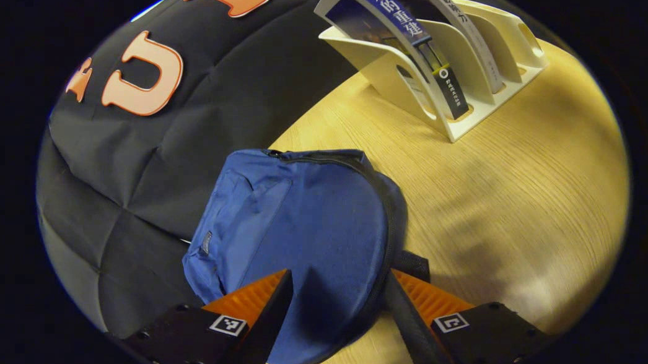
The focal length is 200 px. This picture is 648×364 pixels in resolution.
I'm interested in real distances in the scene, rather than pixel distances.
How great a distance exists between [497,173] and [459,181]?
0.046 metres

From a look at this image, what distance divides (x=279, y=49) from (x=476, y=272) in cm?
62.9

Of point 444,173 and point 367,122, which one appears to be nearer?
point 444,173

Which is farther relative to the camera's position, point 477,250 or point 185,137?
point 185,137

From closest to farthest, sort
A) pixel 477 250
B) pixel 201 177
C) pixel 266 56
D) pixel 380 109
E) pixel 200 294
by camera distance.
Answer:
pixel 477 250
pixel 200 294
pixel 380 109
pixel 266 56
pixel 201 177

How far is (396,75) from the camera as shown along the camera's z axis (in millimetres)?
185

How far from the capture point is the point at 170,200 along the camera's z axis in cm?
55.8

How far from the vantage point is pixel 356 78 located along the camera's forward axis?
0.505 m

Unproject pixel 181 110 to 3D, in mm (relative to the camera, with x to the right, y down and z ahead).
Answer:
(-433, -257, 452)

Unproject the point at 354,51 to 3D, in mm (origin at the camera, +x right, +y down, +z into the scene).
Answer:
(40, -205, 214)

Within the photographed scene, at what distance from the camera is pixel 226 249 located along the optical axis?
25.5cm

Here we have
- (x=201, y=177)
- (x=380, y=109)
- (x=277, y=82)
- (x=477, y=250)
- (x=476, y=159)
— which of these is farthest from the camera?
(x=201, y=177)

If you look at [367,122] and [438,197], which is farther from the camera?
[367,122]

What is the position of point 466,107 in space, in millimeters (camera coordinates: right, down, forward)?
(180, -113, 188)

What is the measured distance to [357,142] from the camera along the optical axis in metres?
0.342

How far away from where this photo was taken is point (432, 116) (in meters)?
0.207

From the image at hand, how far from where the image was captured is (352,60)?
0.907 ft

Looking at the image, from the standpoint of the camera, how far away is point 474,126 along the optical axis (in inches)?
7.19

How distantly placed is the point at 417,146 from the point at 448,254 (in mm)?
160

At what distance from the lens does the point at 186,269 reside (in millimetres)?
276

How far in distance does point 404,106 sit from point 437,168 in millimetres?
139

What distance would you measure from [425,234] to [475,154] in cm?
11.6

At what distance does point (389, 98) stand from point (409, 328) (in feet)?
1.190
